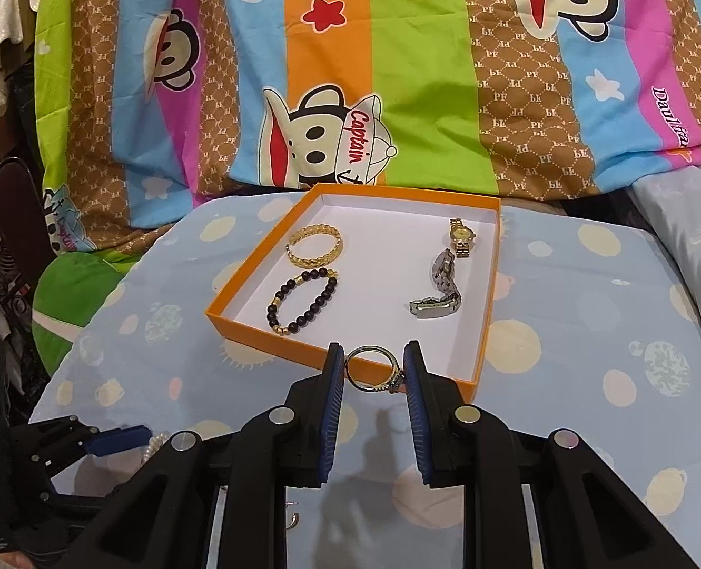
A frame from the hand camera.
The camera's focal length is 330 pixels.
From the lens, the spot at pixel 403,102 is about 15.7 inches away.
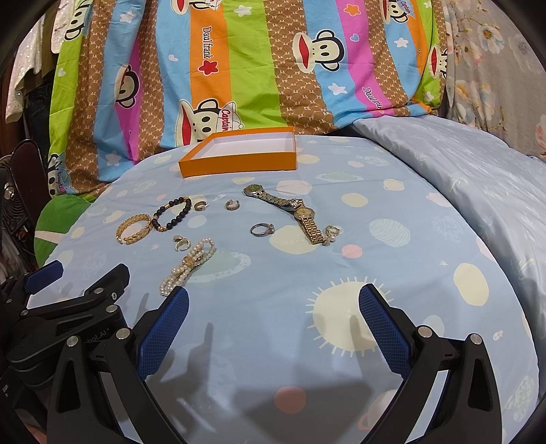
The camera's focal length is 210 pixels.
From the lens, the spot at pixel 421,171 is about 12.1 inches away.
